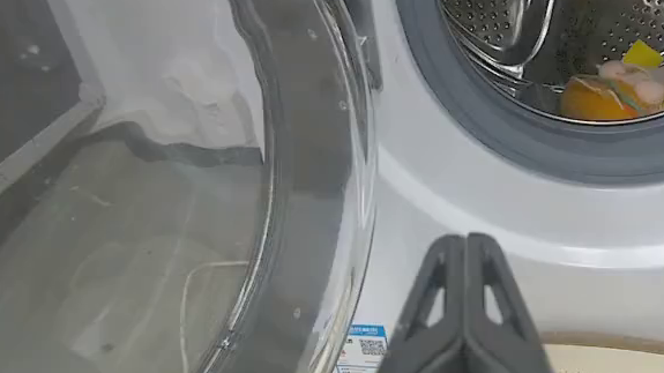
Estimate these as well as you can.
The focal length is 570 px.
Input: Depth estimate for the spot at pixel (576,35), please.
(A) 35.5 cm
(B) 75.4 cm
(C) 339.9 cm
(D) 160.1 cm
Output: (B)
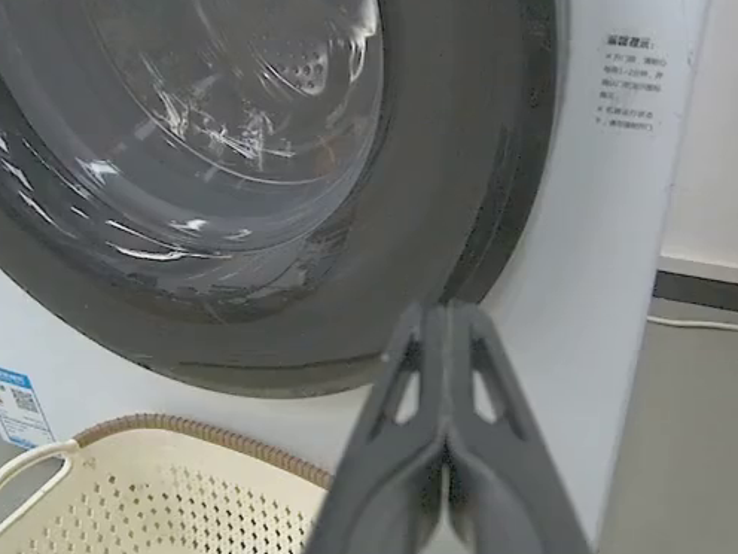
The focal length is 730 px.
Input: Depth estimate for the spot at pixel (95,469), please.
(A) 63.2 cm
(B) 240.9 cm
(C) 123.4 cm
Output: (A)
